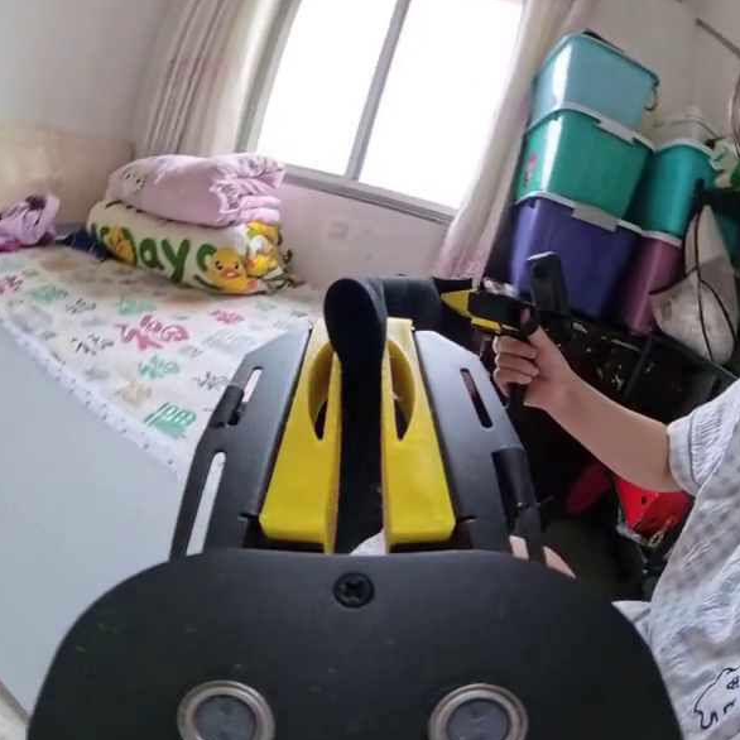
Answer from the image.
When point (124, 284) and point (332, 219) are compared by camera distance, the farther is point (332, 219).
The z-distance from the camera to point (374, 39) is 181 cm.
Comparing how far point (207, 371) and point (501, 256) are from the camera, the farther is point (501, 256).
From the viewpoint of this photo, point (162, 70) is 177 cm away.
Looking through the camera, point (307, 42) is about 192 cm away.
Taking depth into account, point (501, 256) and point (374, 39) are 186 cm apart.
